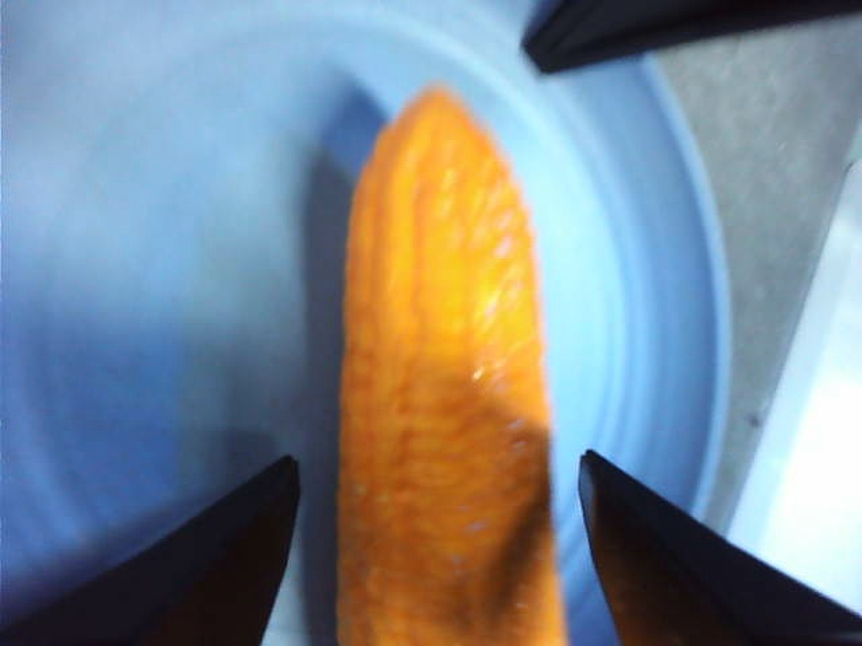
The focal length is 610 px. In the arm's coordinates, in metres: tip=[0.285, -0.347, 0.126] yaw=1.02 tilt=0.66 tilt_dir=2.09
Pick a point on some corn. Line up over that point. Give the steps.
Corn: pixel (447, 561)
Going straight down, the gripper lands at: (446, 470)
Offset right in the image: about 0.000 m
Offset up in the image: about -0.017 m
Image right, in the arm's axes = (cos(yaw), sin(yaw)) = (cos(1.02), sin(1.02)) = (0.523, 0.852)
Image up, in the arm's axes = (-sin(yaw), cos(yaw)) = (-0.852, 0.523)
Move = offset right * image right + offset up * image up = 0.000 * (0.523, 0.852) + (-0.017) * (-0.852, 0.523) = (0.014, -0.009) m
Target = tip + move = (0.285, -0.347) + (0.014, -0.009) = (0.299, -0.356) m
Length of the move = sqrt(0.014^2 + (-0.009)^2) = 0.017 m
Lined up already (within 0.02 m)? 0.017 < 0.02, so yes
